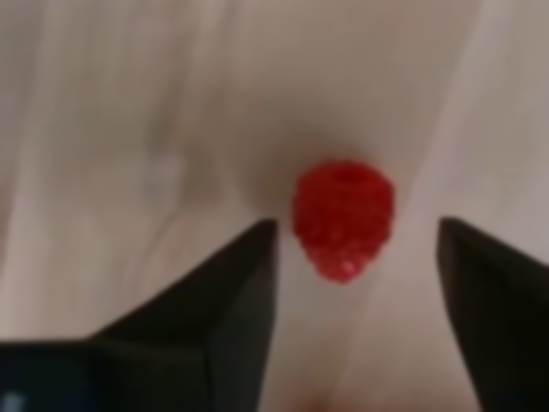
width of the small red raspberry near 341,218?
23 millimetres.
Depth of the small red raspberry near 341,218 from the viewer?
108 millimetres.
